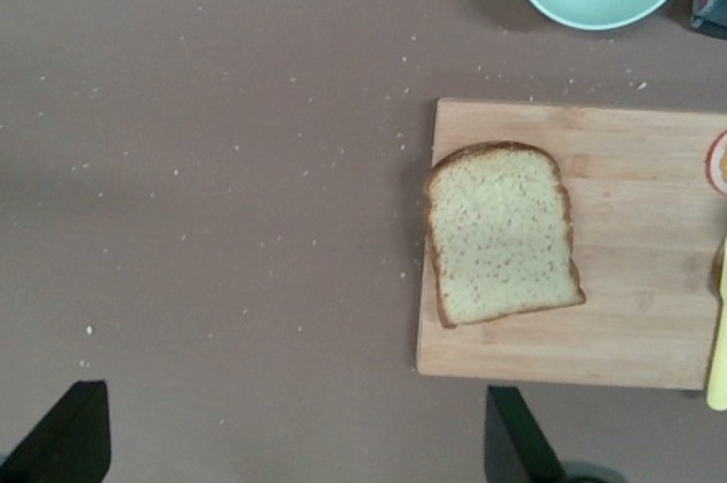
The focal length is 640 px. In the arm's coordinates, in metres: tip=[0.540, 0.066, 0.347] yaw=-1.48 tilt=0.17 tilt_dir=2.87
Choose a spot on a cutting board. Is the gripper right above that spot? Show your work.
Cutting board: at (651, 222)
Going straight down, the gripper lands at: (353, 122)
Gap right in the image ~ 0.231 m
Gap up in the image ~ -0.077 m
Image right, in the arm's axes = (cos(yaw), sin(yaw)) = (cos(-1.48), sin(-1.48)) = (0.091, -0.996)
Image up, in the arm's axes = (-sin(yaw), cos(yaw)) = (0.996, 0.091)
Move = gap right * image right + gap up * image up = 0.231 * (0.091, -0.996) + (-0.077) * (0.996, 0.091) = (-0.056, -0.237) m
Goal = tip + move = (0.540, 0.066) + (-0.056, -0.237) = (0.484, -0.171) m
Length of the move = sqrt((-0.056)**2 + (-0.237)**2) = 0.244 m
Lined up (within 0.02 m)? 0.244 >= 0.02, so no
